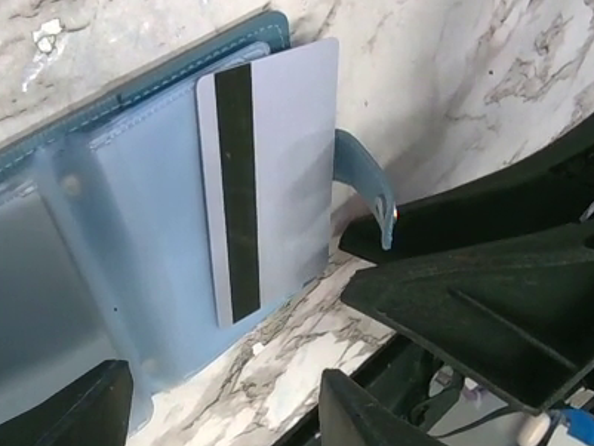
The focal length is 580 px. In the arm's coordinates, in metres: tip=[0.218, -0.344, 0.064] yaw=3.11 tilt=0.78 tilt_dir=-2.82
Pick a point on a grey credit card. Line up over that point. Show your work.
Grey credit card: at (264, 110)
Spot straight below the gripper: (133, 317)
Offset right in the picture ~ 0.050 m
Offset up in the picture ~ 0.052 m
Picture right, in the arm's axes = (cos(yaw), sin(yaw)) = (cos(3.11), sin(3.11)) = (-1.000, 0.032)
Picture up, in the arm's axes = (-sin(yaw), cos(yaw)) = (-0.032, -1.000)
Move = offset right * picture right + offset up * picture up = 0.050 * (-1.000, 0.032) + 0.052 * (-0.032, -1.000) = (-0.052, -0.050) m
New position = tip + move = (0.218, -0.344) + (-0.052, -0.050) = (0.166, -0.394) m
Distance to move = sqrt((-0.052)**2 + (-0.050)**2) = 0.072 m
Lined up before the move (within 0.02 m)? 0.072 >= 0.02, so no
